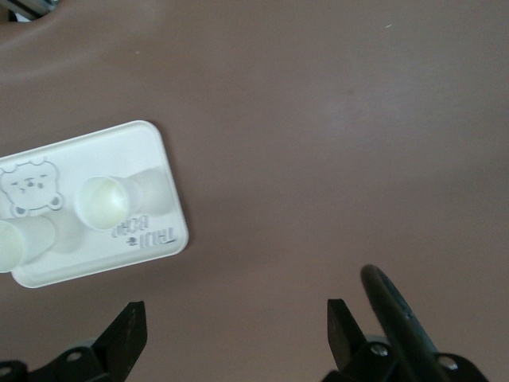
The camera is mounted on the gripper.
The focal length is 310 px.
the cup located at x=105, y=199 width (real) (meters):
0.092
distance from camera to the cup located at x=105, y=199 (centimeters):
46.4
